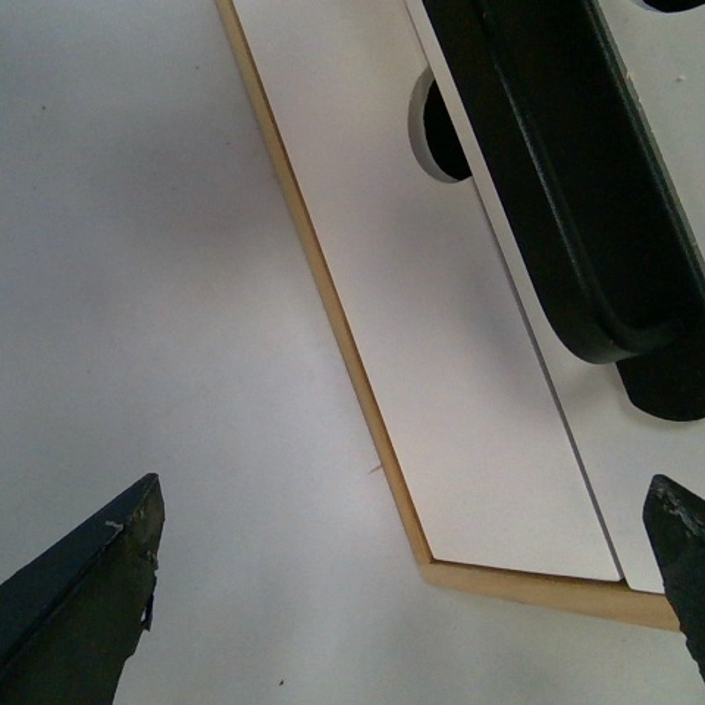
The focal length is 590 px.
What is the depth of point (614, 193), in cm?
14.1
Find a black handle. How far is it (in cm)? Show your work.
Pixel: (595, 213)
Edge pixels: (512, 229), (663, 169)
Apparent span = √((663 − 512)² + (229 − 169)²) = 162 px
True span ≈ 4.0 cm
Distance from the camera = focal length × true span / apparent span = 590 × 4.0 / 162 = 14.6 cm
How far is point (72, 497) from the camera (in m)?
0.22
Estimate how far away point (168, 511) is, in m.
0.23
